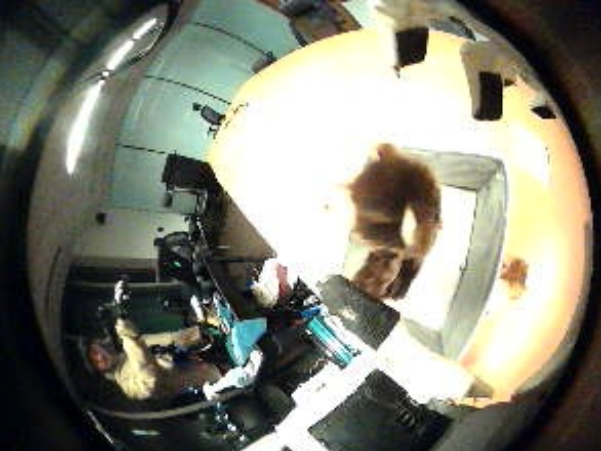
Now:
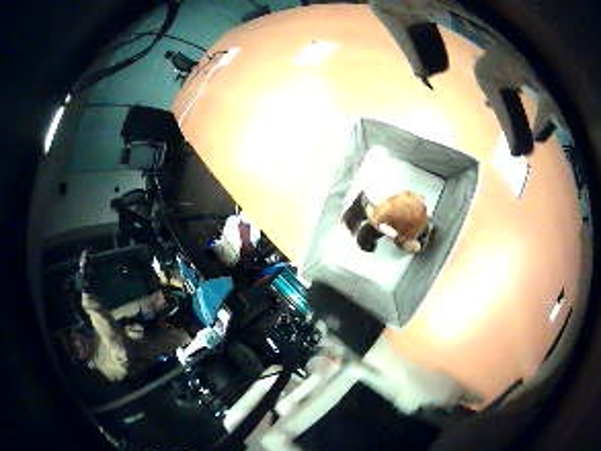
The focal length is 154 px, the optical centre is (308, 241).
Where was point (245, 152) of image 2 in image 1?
[275, 199]
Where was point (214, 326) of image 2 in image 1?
[245, 367]
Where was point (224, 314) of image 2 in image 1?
[257, 356]
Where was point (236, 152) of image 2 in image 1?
[268, 199]
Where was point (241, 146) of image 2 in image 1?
[271, 193]
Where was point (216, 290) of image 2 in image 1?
[249, 330]
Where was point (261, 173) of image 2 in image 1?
[291, 217]
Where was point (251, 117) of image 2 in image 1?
[278, 166]
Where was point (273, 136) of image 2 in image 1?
[299, 181]
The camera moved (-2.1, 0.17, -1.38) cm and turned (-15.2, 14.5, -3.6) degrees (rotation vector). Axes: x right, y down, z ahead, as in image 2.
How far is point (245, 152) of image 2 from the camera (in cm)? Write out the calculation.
Match in image 1: (275, 199)
Lens distortion: too large to triangulate
Estimated depth ≈ 52.4 cm
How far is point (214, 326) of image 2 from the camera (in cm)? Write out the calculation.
Match in image 1: (245, 367)
Lens distortion: too large to triangulate
Estimated depth ≈ 61.8 cm
